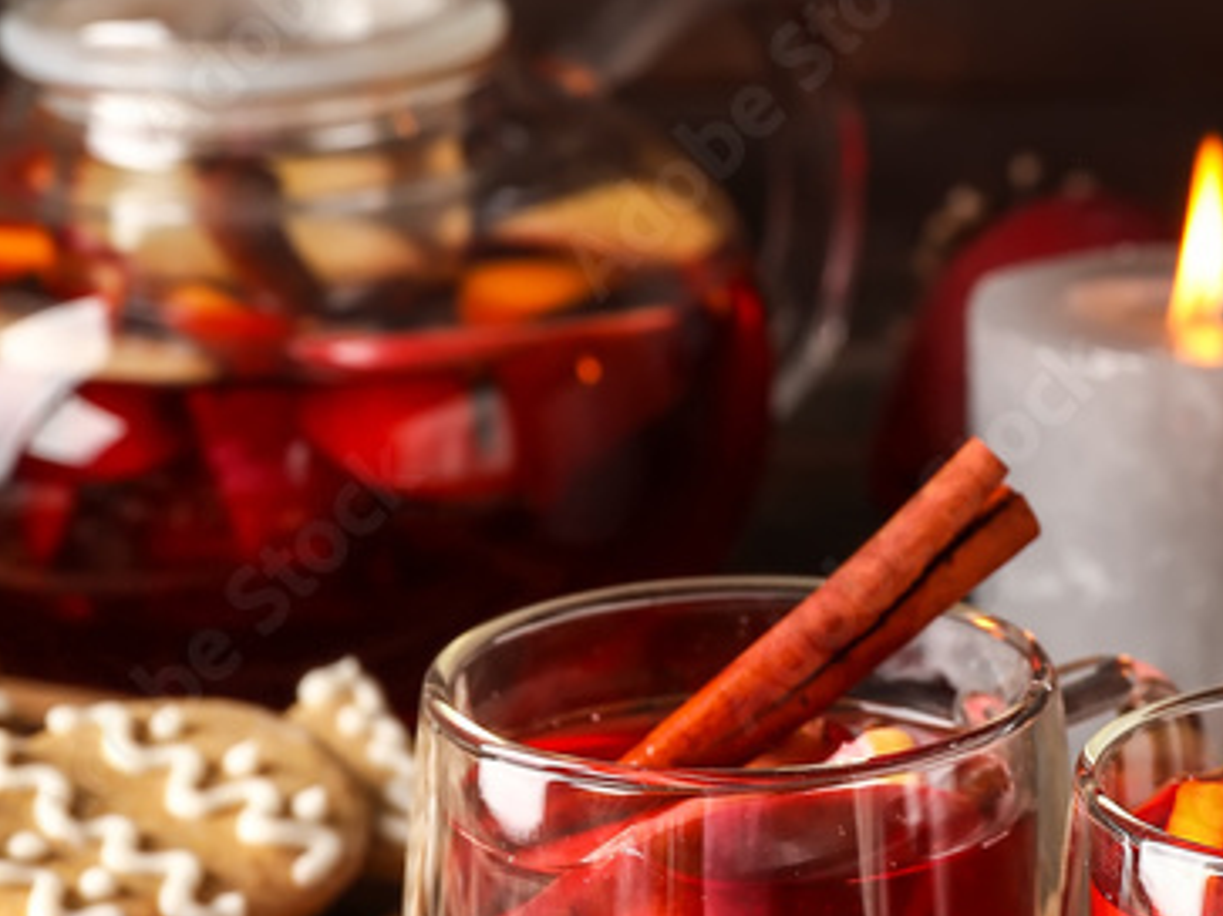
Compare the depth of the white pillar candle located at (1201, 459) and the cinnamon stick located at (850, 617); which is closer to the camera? cinnamon stick
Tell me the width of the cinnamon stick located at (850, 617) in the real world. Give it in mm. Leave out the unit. 13
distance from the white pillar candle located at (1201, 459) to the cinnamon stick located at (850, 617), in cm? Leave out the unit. 20.5
